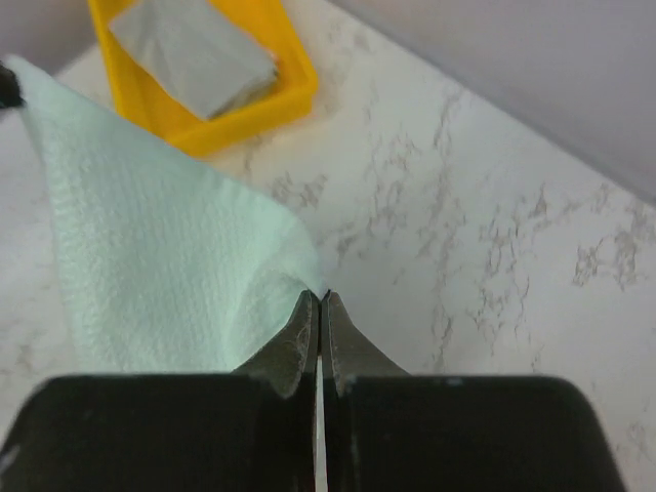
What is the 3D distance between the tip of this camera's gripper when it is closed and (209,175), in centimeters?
7.6

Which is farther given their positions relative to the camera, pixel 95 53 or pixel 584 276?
pixel 95 53

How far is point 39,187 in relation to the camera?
54.0 cm

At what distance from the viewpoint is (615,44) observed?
1.242ft

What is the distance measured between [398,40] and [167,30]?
328mm

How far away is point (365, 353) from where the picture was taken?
0.089 meters

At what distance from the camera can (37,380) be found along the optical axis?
45.5 cm

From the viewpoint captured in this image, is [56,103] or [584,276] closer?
[56,103]

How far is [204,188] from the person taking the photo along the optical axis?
17.4 centimetres

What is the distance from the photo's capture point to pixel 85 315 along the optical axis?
6.59 inches

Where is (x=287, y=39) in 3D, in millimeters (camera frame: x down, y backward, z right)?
(-268, -513, -50)

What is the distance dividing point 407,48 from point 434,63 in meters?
0.045

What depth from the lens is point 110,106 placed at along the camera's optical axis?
57.4 centimetres

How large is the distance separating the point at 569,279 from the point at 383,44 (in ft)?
1.300

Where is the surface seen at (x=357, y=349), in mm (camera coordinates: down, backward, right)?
(23, -92, 7)

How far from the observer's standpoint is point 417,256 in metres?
0.463

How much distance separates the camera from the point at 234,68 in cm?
52.5

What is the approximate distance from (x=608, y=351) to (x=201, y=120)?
55.3cm

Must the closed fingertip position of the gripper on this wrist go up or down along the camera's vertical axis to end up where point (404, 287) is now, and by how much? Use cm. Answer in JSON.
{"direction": "down", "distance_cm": 2.5}

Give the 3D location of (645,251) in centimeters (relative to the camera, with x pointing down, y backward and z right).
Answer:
(0.5, -44.4, 35.7)

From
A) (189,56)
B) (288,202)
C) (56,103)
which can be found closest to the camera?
(56,103)

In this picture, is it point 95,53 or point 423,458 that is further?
point 95,53

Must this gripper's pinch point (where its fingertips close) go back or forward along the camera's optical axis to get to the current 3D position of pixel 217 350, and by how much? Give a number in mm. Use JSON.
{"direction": "forward", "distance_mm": 29}

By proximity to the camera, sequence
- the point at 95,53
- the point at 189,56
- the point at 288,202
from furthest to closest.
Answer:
the point at 95,53 > the point at 189,56 > the point at 288,202

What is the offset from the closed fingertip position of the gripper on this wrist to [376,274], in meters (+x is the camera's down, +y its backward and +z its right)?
(0.010, -0.312, 0.060)

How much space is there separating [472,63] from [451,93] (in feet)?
0.144
